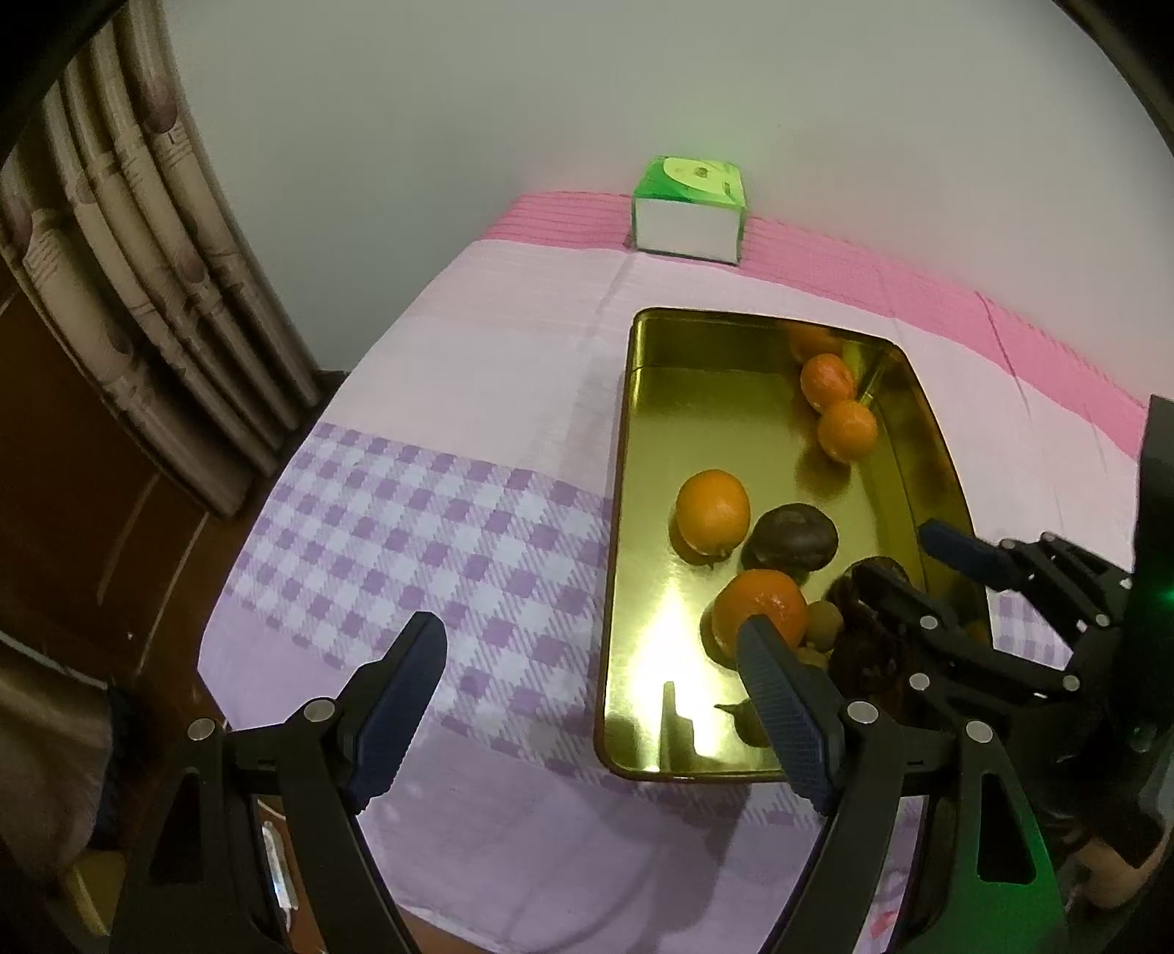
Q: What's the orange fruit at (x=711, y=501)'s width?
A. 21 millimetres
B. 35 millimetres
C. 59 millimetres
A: B
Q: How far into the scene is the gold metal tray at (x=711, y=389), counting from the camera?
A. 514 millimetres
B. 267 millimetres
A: B
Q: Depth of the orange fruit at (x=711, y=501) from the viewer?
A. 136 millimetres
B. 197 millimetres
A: B
